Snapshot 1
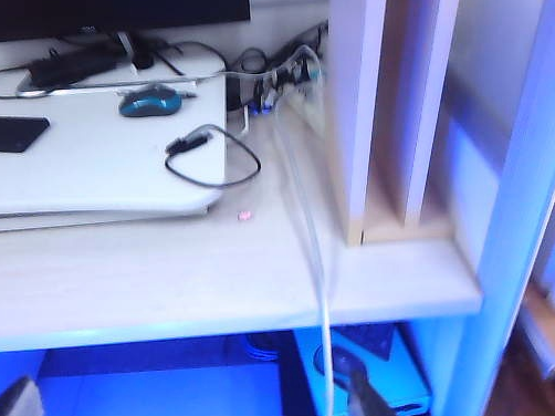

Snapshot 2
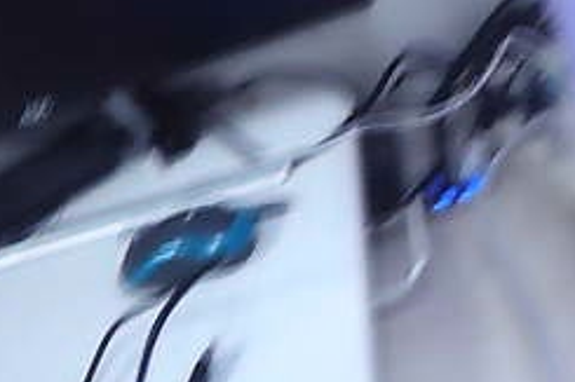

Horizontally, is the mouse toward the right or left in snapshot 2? left
